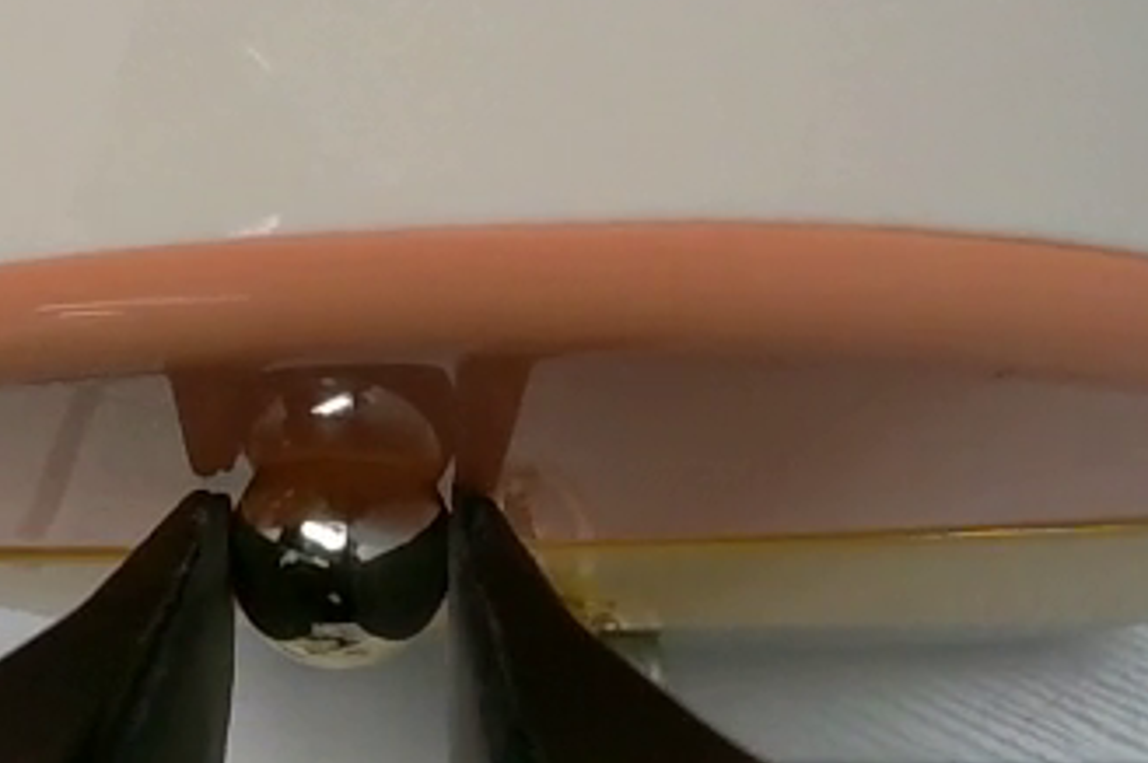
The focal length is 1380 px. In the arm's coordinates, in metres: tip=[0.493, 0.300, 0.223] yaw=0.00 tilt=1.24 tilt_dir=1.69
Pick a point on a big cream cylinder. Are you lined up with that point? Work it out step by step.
Big cream cylinder: at (726, 15)
Spot straight below the gripper: (345, 530)
Offset right in the image ≈ 0.048 m
Offset up in the image ≈ 0.025 m
Image right, in the arm's axes = (cos(yaw), sin(yaw)) = (cos(0.00), sin(0.00)) = (1.000, 0.000)
Image up, in the arm's axes = (-sin(yaw), cos(yaw)) = (0.000, 1.000)
Move = offset right × image right + offset up × image up = 0.048 × (1.000, 0.000) + 0.025 × (0.000, 1.000) = (0.048, 0.025) m
New position = tip + move = (0.493, 0.300) + (0.048, 0.025) = (0.541, 0.325) m
Length of the move = √(0.048² + 0.025²) = 0.054 m
Lined up (within 0.02 m)? 0.054 ≥ 0.02, so no
